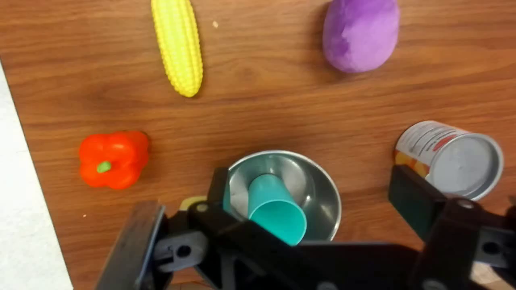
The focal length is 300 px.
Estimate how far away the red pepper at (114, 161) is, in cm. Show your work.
Actual span ≈ 4.4 cm
Opposite edges: (113, 133), (115, 188)
Span in the image = sqrt((115 - 113)^2 + (188 - 133)^2) = 55 px
Distance = focal length * actual span / span in the image = 300 * 4.4 / 55 = 24.0 cm
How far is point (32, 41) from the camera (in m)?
0.254
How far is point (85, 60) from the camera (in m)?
0.262
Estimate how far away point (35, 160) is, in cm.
28.2
